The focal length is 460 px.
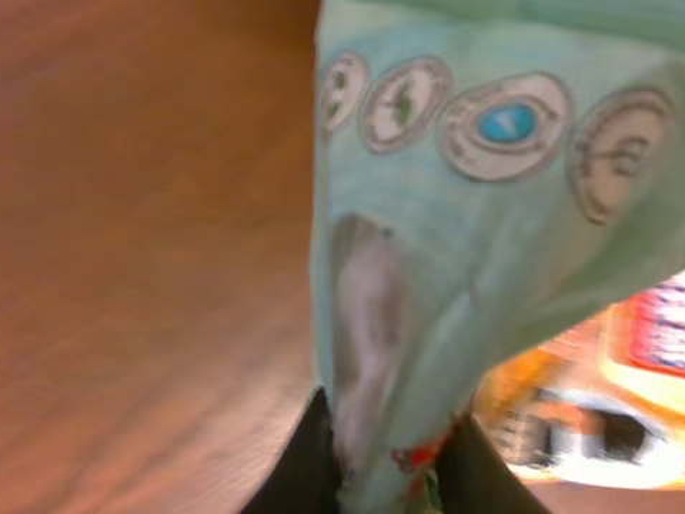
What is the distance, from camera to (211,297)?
0.219m

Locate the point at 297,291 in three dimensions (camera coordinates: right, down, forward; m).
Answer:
(-0.020, 0.016, 0.216)

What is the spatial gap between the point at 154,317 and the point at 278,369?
6.2 cm

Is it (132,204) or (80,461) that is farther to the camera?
(80,461)

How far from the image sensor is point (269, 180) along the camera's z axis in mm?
208

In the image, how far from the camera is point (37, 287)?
0.727 ft

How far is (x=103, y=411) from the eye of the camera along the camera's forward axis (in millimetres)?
232

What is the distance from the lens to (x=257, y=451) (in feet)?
0.764

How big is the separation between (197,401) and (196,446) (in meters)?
0.024

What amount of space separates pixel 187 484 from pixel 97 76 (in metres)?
0.197

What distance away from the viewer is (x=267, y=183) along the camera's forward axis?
0.208 metres

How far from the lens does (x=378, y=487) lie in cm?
6.7

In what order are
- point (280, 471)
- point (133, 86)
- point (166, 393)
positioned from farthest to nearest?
point (166, 393) > point (133, 86) > point (280, 471)

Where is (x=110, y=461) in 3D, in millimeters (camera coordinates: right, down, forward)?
(-114, 102, 237)

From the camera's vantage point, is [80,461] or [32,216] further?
[80,461]

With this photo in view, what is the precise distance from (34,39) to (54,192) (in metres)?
0.064

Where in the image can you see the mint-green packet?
[494,257]

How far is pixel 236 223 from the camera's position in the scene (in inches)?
8.35
